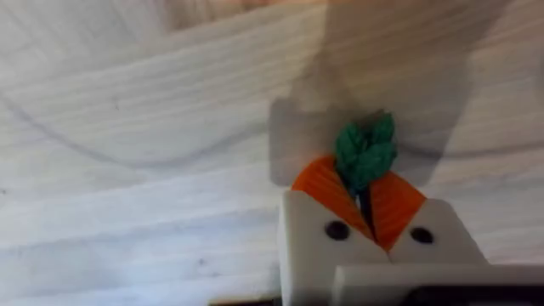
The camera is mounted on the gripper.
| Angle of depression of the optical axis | 50 degrees |
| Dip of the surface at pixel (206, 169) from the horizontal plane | 0 degrees |
